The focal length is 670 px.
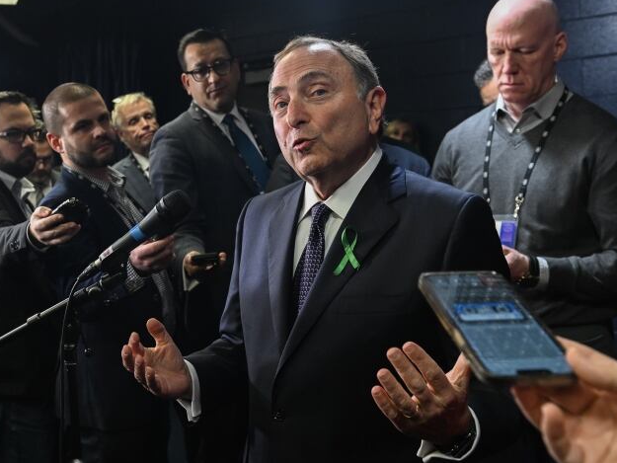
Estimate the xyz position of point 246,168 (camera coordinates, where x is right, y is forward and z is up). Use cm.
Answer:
(-24, 262, 25)

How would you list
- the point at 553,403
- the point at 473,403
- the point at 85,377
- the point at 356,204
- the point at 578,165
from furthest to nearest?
the point at 85,377, the point at 578,165, the point at 356,204, the point at 473,403, the point at 553,403

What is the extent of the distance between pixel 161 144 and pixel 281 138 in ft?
3.98

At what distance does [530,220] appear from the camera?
1887 millimetres

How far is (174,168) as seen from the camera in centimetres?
249

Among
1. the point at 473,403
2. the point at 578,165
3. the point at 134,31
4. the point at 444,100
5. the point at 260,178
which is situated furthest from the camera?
the point at 134,31

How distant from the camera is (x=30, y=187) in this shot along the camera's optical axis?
2.88 metres

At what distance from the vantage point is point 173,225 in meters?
1.63

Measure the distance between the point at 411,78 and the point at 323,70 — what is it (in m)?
3.16

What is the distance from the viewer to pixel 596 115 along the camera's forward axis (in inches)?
74.0

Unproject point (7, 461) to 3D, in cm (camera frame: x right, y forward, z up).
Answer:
(-107, 238, -82)

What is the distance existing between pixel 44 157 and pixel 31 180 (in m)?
0.18

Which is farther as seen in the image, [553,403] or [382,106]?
[382,106]

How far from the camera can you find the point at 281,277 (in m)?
1.35

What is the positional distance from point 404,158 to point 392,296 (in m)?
1.33

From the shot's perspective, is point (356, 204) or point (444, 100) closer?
point (356, 204)

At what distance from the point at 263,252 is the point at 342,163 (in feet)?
0.83

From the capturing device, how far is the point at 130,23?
5573mm

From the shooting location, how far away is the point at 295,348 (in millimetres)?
1249

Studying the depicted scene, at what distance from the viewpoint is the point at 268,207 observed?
5.02ft

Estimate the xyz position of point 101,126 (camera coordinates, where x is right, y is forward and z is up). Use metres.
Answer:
(-0.72, 2.35, 0.36)

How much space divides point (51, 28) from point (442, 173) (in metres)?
4.58

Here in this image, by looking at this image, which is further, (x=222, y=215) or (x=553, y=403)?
(x=222, y=215)
